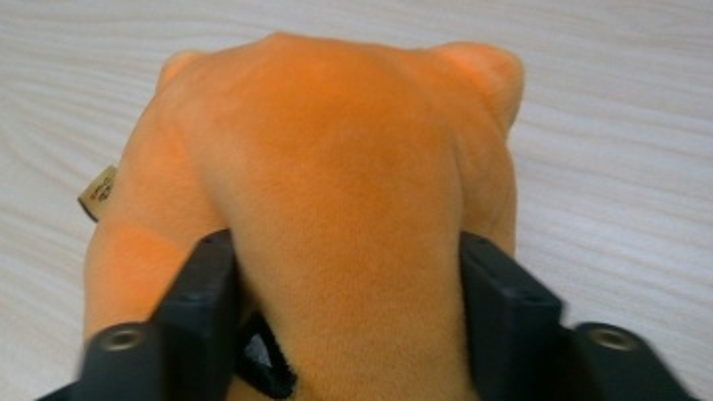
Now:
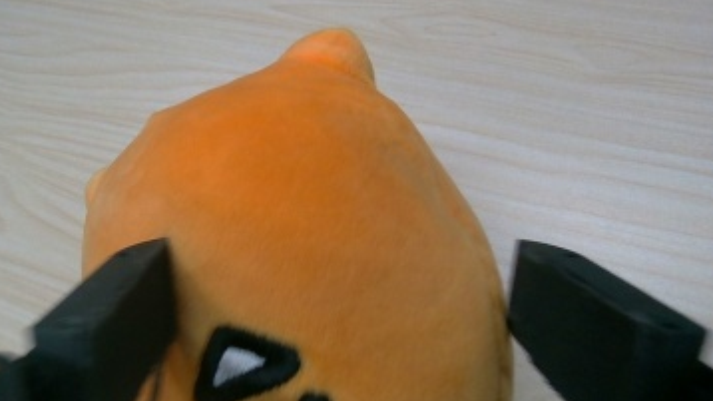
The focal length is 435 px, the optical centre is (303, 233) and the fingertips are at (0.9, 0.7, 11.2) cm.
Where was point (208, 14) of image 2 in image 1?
out of view
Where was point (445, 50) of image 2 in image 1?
[468, 8]
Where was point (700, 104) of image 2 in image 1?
out of view
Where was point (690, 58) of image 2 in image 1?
out of view
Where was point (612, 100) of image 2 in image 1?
[644, 64]
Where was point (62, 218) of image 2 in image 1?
[59, 167]
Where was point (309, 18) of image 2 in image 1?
out of view
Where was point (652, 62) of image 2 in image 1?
[689, 25]
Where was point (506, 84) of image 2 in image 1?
[533, 45]
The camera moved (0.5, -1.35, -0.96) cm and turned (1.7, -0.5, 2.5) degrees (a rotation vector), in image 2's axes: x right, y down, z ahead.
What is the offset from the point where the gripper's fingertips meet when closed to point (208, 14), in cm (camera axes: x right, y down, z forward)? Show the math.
Match in image 1: out of view, so can't triangulate
Estimated depth ≈ 28.4 cm
Right of the camera = (x − centre x) × depth / focal length = (208 − 303) × 28.4 / 435 = -6.2 cm
Down from the camera = (y − centre y) × depth / focal length = (14 − 233) × 28.4 / 435 = -14.3 cm
From the fingertips = (right, down, depth) − fingertips = (-6.2, -14.3, 28.4) − (0.9, 0.7, 11.2) = (-7.1, -15.0, 17.2) cm
Between the fingers? no
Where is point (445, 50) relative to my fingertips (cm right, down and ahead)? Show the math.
Match in image 1: (468, 8)
Lens distortion: small
Corrected for the turn = (468, 8) rotated by (-1.7, 0.5, -2.5) degrees = (460, 16)
Shift in y = 16 − 50 = -34 px
Pixels from centre = 16 − 233 = -217 px
Depth = (focal length × move down − pixels from centre × move ahead) / shift = (435 × (-1.35) − (-217) × (-0.96)) / (-34) = (-587.25 − 208.32) / (-34) = -795.57 / (-34) = 23.4 cm
Right of the camera = (x − centre x) × depth / focal length = (445 − 303) × 23.4 / 435 = 7.6 cm
Down from the camera = (y − centre y) × depth / focal length = (50 − 233) × 23.4 / 435 = -9.8 cm
From the fingertips = (right, down, depth) − fingertips = (7.6, -9.8, 23.4) − (0.9, 0.7, 11.2) = (6.7, -10.5, 12.2) cm
Between the fingers? no
